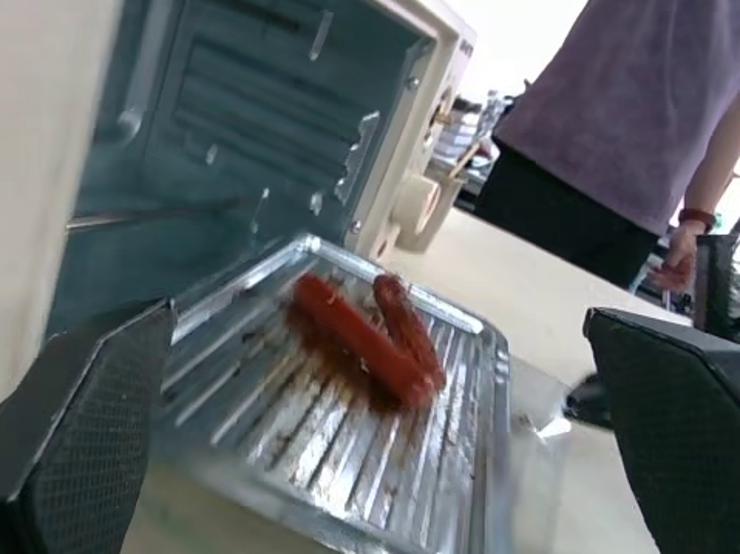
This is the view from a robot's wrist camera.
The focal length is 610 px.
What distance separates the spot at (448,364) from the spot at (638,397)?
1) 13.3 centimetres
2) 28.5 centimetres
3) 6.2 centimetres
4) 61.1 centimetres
2) 28.5 centimetres
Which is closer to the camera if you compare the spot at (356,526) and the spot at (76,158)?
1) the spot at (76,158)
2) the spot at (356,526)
1) the spot at (76,158)
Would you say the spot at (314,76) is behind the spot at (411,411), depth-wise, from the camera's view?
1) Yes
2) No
1) Yes
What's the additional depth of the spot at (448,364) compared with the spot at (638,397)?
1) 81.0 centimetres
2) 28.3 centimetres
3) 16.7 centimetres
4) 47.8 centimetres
2) 28.3 centimetres
